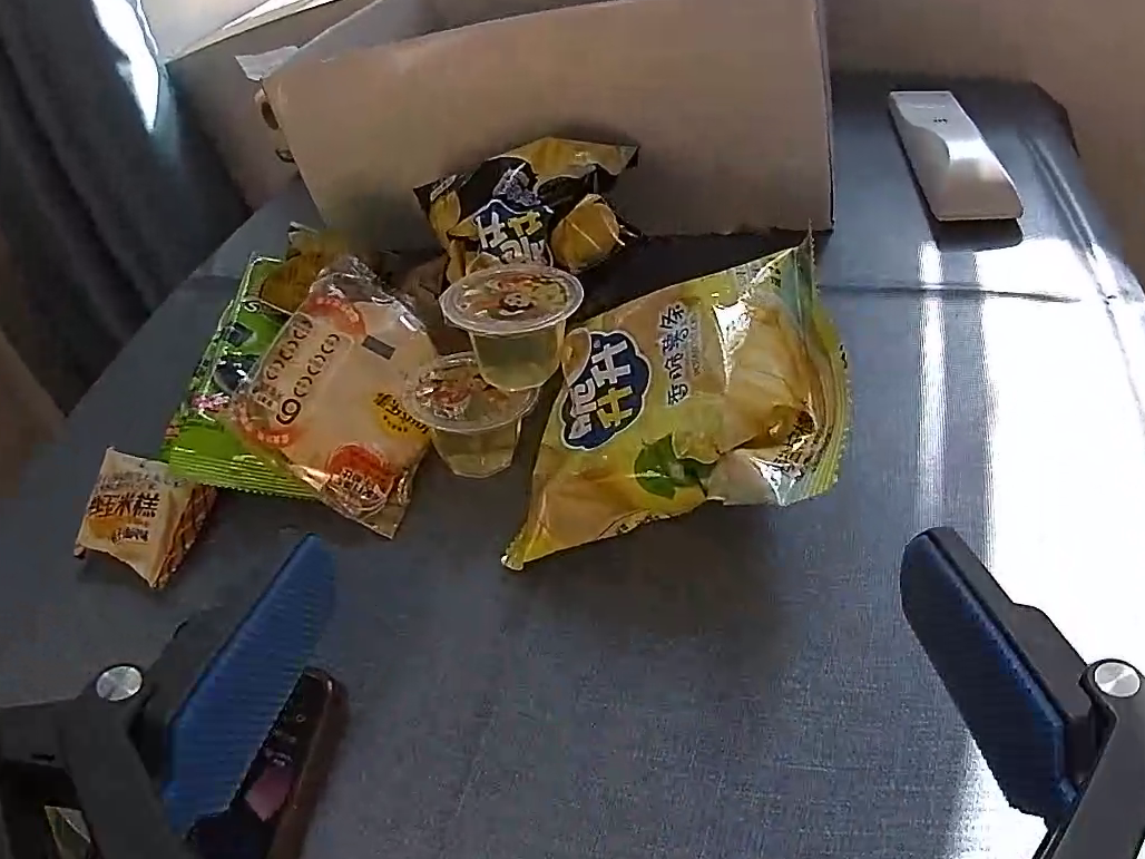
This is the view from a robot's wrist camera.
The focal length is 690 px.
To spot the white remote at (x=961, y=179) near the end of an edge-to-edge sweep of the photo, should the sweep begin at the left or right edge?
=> Left
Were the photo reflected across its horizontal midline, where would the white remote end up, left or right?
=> Right
